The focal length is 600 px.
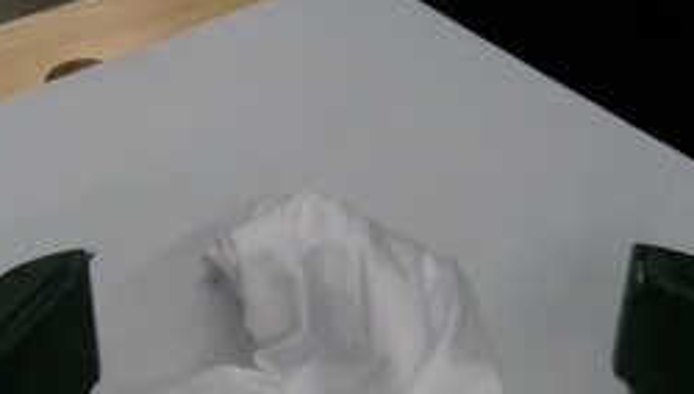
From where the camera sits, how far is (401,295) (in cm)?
20.4

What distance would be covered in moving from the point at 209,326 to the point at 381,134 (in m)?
0.171

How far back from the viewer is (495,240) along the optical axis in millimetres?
329

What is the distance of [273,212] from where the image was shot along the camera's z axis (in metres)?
0.220

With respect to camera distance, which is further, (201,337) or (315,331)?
(201,337)

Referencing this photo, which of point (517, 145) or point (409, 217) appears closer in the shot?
point (409, 217)

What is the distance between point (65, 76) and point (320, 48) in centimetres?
16.9

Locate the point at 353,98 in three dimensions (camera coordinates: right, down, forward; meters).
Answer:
(0.003, -0.062, 0.390)

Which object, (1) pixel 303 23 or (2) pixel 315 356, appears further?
(1) pixel 303 23

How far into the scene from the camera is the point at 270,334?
20.8 centimetres

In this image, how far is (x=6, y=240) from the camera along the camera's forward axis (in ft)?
0.843

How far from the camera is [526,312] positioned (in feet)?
0.982

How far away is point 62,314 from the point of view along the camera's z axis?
7.9 centimetres

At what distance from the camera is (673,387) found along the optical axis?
0.083 meters

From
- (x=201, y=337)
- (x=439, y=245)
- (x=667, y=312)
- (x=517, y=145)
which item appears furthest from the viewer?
(x=517, y=145)

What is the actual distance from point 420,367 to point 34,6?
1563mm

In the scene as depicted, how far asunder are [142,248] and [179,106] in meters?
0.107

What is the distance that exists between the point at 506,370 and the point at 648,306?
7.78 inches

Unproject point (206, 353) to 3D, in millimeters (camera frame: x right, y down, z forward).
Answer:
(-58, 65, 243)

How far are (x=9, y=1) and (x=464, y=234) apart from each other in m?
1.500

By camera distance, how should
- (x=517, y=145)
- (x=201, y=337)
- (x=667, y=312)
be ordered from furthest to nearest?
(x=517, y=145), (x=201, y=337), (x=667, y=312)

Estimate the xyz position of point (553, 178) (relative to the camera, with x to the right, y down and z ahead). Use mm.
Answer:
(124, -10, 378)

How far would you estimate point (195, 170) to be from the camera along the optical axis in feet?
1.033
